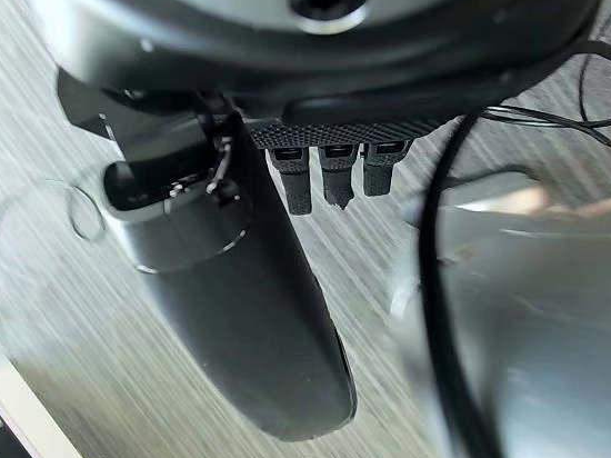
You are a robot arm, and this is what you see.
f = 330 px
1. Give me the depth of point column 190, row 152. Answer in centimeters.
6.2
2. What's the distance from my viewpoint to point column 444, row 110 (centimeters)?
6.3
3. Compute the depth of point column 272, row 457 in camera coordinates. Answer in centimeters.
88.1
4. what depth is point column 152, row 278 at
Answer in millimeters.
71
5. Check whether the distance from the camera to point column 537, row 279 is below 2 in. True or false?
False
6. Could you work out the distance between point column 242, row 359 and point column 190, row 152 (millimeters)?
53
